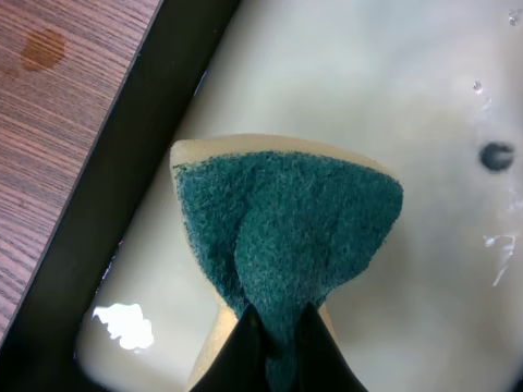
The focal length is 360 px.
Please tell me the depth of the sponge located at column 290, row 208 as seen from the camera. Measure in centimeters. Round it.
9 cm.
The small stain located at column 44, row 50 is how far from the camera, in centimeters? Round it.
14 cm.
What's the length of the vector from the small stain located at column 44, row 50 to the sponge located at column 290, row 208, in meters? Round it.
0.13 m.
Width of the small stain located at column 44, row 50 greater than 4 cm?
No.
